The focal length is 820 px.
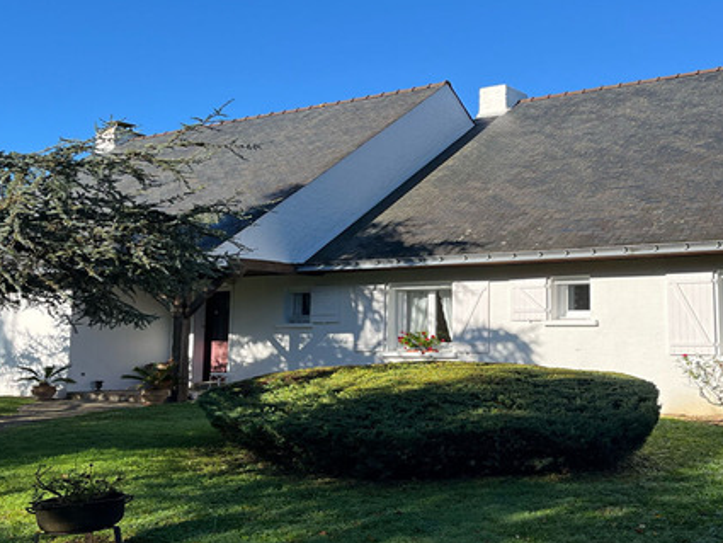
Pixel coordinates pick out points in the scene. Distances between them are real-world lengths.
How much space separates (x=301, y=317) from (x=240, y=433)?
7138 millimetres

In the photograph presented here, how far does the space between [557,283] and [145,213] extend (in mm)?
6388

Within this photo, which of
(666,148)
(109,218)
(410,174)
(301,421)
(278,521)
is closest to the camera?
(278,521)

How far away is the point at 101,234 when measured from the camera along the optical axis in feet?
27.3

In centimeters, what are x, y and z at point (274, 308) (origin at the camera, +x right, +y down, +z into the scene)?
(-157, 69, 1529)

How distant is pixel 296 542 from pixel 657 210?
27.6 ft

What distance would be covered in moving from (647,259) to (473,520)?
6.87 meters

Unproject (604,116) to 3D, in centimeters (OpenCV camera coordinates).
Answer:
(499, -318, 1642)

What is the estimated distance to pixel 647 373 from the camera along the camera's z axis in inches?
451

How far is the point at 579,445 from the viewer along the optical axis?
270 inches

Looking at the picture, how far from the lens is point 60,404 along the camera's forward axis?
46.6 feet

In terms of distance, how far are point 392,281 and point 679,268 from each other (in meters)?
4.88

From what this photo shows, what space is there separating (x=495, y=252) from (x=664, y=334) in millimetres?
2744

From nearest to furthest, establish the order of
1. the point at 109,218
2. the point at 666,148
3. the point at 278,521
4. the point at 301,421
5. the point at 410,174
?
the point at 278,521
the point at 301,421
the point at 109,218
the point at 666,148
the point at 410,174

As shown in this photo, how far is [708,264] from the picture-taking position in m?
11.0

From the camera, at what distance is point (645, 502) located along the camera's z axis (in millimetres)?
6122

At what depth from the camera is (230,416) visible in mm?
7949

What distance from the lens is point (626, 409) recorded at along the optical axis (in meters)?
7.21

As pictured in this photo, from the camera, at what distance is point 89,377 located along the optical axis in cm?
1544

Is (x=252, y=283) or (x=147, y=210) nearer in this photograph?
(x=147, y=210)

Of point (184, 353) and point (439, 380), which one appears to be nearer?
point (439, 380)

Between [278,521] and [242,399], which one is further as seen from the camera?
[242,399]

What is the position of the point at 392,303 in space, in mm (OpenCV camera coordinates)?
(538, 556, 14092)
